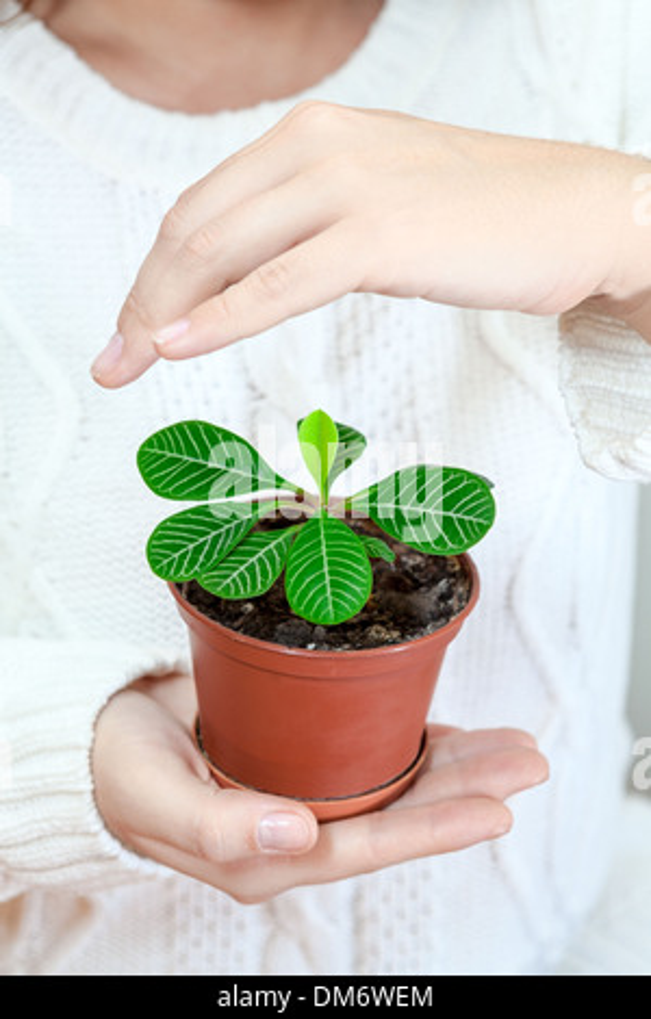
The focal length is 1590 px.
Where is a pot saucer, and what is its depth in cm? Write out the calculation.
Pixel: (339, 803)
Edges: (213, 777), (402, 792)
Span in pixels = sqrt((402 - 213)**2 + (792 - 777)**2) = 190 px
Physical span ~ 7.0 cm
Depth = focal length * physical span / span in pixels = 1590 * 7.0 / 190 = 58.6 cm
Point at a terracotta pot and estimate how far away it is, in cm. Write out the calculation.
Pixel: (315, 712)
Edges: (198, 710), (426, 716)
Span in pixels = sqrt((426 - 198)**2 + (716 - 710)**2) = 228 px
Physical span ~ 8.0 cm
Depth = focal length * physical span / span in pixels = 1590 * 8.0 / 228 = 55.8 cm
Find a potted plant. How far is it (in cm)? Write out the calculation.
Pixel: (315, 605)
Edges: (298, 423), (359, 809)
Span in pixels = sqrt((359 - 298)**2 + (809 - 423)**2) = 391 px
Physical span ~ 13.5 cm
Depth = focal length * physical span / span in pixels = 1590 * 13.5 / 391 = 54.9 cm
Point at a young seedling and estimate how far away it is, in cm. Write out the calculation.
Pixel: (324, 519)
Edges: (150, 488), (489, 527)
Span in pixels = sqrt((489 - 150)**2 + (527 - 488)**2) = 341 px
Physical span ~ 11.6 cm
Depth = focal length * physical span / span in pixels = 1590 * 11.6 / 341 = 54.1 cm
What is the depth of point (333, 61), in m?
0.767
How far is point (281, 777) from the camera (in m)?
0.571
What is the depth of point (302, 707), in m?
0.547
